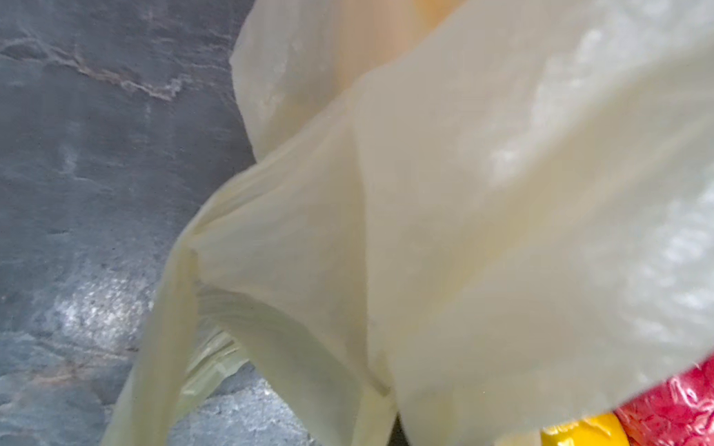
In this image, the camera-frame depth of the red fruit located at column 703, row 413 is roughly 11.4 centimeters.
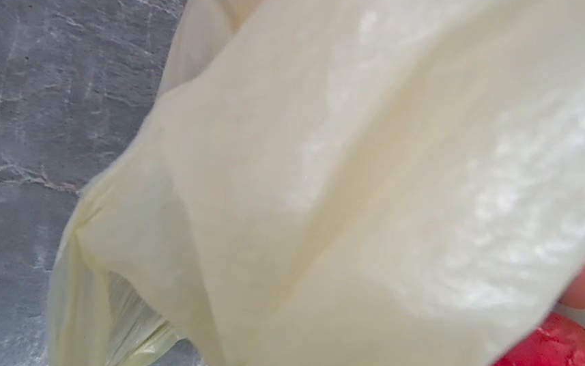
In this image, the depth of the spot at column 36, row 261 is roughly 13.8 centimeters.
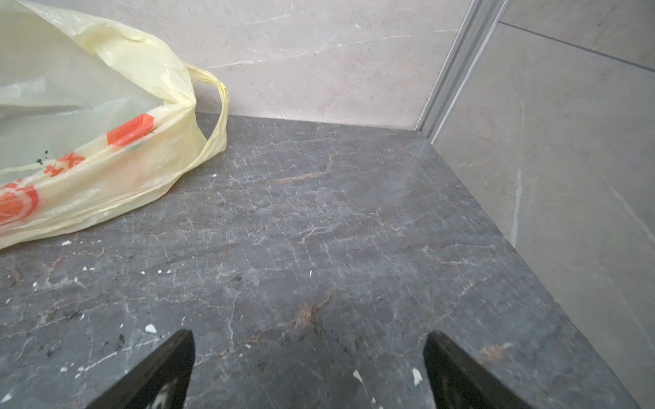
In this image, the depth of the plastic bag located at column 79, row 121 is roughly 32.8 centimeters.
